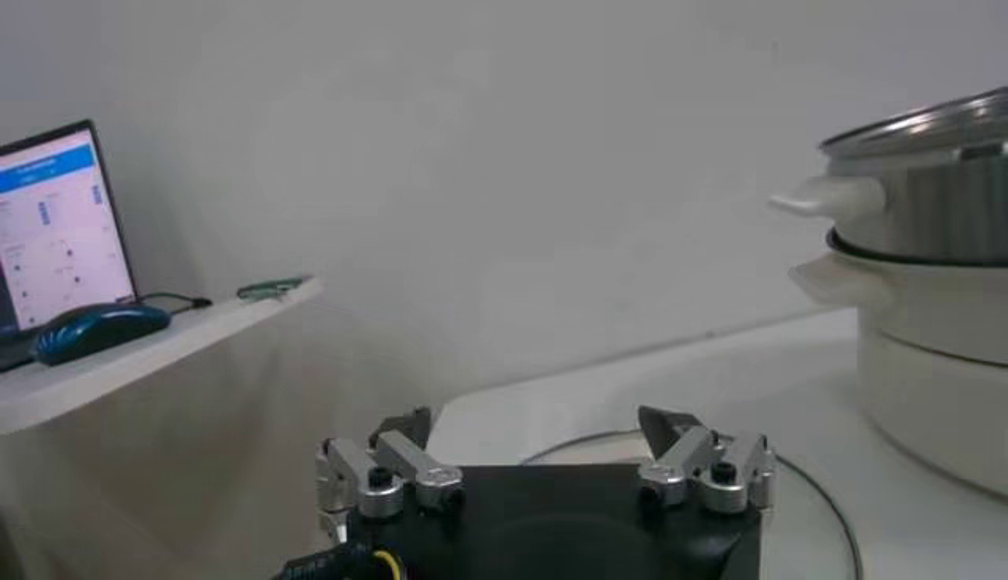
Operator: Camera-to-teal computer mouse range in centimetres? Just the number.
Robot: 42.3
